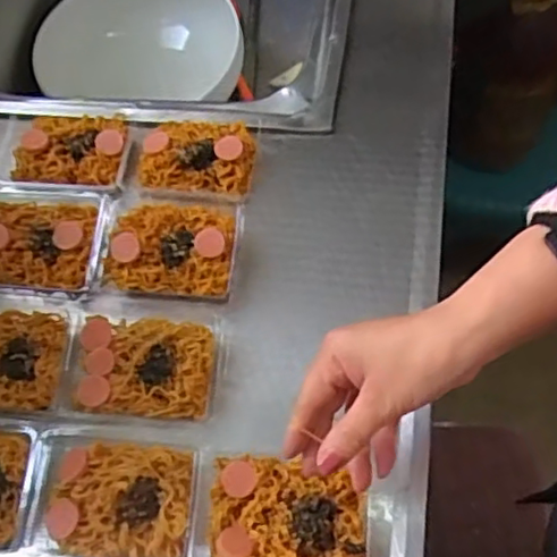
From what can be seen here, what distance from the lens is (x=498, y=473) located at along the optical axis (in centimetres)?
118.8

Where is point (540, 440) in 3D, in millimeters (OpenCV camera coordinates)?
(444, 275, 1200)

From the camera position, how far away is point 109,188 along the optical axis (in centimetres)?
58.2

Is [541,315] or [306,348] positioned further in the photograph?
[306,348]

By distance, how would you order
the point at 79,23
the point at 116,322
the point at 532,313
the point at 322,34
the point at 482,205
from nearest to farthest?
the point at 532,313 → the point at 116,322 → the point at 322,34 → the point at 79,23 → the point at 482,205

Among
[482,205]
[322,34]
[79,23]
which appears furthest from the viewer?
[482,205]

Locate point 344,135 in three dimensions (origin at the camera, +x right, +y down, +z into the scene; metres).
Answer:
(0.056, -0.123, 0.604)

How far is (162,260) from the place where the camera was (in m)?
0.539

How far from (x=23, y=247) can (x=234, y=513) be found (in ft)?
0.870

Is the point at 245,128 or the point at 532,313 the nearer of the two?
the point at 532,313

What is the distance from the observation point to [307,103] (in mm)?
626

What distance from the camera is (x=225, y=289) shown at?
0.531 meters

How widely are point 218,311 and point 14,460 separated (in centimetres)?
17.4

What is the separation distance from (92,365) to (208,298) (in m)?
0.097

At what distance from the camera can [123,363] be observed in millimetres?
510

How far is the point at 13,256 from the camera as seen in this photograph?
556 millimetres

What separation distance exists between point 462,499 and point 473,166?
555 mm

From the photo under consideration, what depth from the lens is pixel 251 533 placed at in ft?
1.488

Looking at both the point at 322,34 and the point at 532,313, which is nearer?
the point at 532,313

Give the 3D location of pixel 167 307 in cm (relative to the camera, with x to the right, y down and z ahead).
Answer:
(-8.4, 2.2, 53.3)

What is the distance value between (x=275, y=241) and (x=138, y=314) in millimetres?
122

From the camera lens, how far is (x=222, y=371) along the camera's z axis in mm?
525

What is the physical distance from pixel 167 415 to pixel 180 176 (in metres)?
0.199
